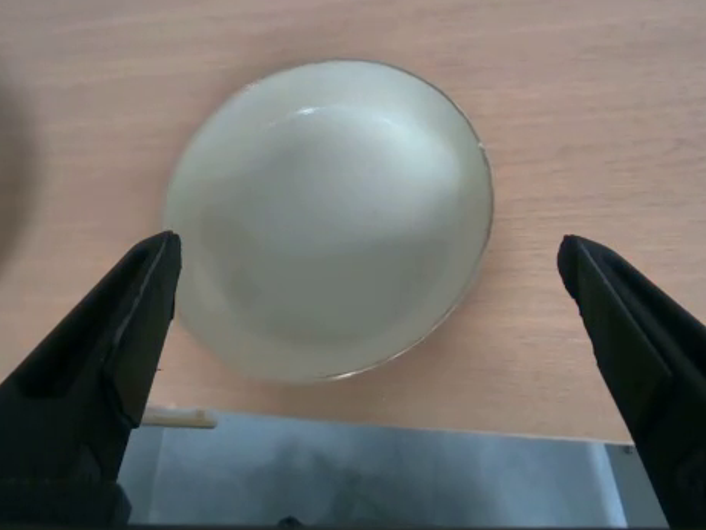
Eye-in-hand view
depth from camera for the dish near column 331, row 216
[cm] Close to 23.8 centimetres.
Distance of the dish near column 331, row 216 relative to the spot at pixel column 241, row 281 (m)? Roughly 0.052 metres in a straight line.
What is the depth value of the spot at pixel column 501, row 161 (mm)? 232 millimetres from the camera.
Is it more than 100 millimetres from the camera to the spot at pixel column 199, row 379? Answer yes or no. Yes.
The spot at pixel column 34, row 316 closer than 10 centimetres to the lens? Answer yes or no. No.
